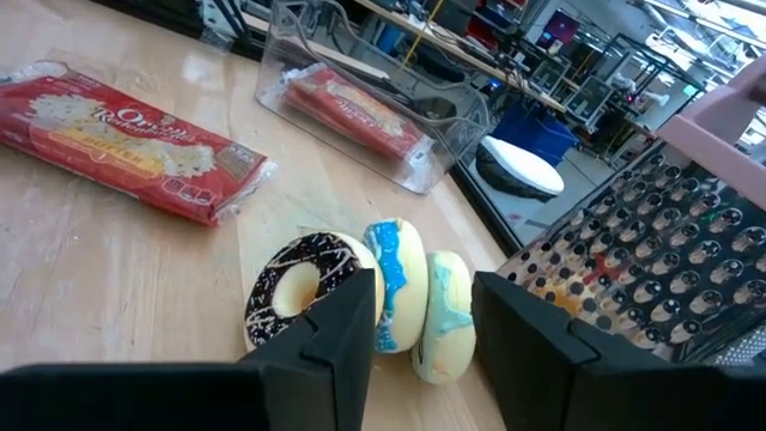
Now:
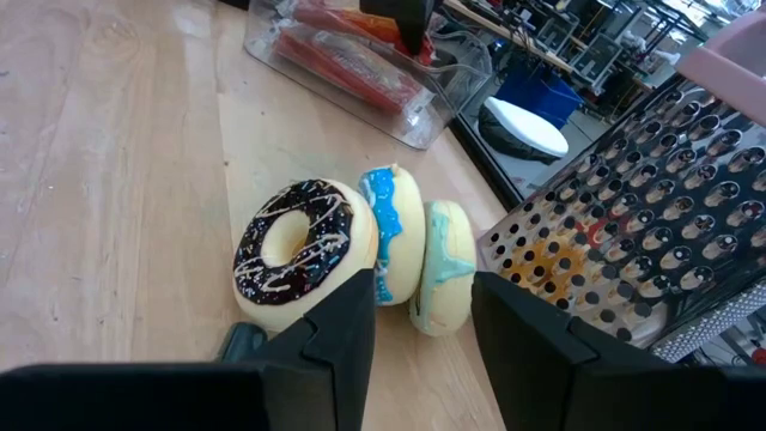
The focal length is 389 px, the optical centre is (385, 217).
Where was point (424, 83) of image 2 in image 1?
[424, 130]
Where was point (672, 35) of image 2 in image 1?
[660, 77]
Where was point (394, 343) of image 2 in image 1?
[397, 391]
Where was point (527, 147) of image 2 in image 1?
[523, 185]
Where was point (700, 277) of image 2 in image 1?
[689, 330]
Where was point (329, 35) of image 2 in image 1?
[336, 85]
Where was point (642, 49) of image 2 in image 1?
[632, 90]
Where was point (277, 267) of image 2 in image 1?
[288, 318]
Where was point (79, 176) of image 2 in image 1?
[101, 226]
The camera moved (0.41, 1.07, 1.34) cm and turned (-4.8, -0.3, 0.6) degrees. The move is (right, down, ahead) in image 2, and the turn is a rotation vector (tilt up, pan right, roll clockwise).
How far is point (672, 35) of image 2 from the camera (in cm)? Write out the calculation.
In image 1: (660, 77)
Lens distortion: small
Without the rotation = (660, 77) rotated by (4.8, 0.3, -0.6) degrees = (671, 35)
Disparity in x = 671 - 672 = -1 px, too small to triangulate
Depth ≈ 435.0 cm
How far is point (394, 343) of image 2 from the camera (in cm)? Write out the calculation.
In image 1: (397, 391)
Lens distortion: small
Without the rotation = (397, 391) rotated by (4.8, 0.3, -0.6) degrees = (400, 353)
Disparity in y = 353 - 343 = 10 px
Pixels from centre = 353 - 217 = 136 px
Depth = (focal length × move down - pixels from centre × move ahead) / disparity = (389 × 1.07 - 136 × 1.34) / 10 = (416.23 - 182.24) / 10 = 233.99 / 10 = 23.4 cm
